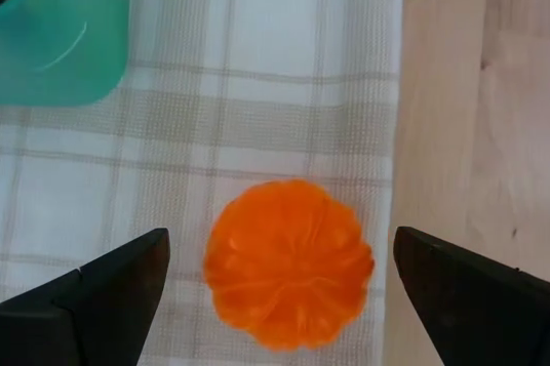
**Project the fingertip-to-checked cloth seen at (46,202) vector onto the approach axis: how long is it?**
0.7 inches

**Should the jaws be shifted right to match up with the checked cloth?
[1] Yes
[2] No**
[2] No

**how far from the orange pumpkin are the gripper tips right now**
0.7 inches

